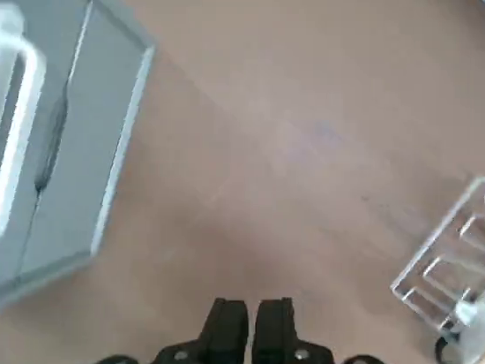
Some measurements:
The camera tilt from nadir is 6°.
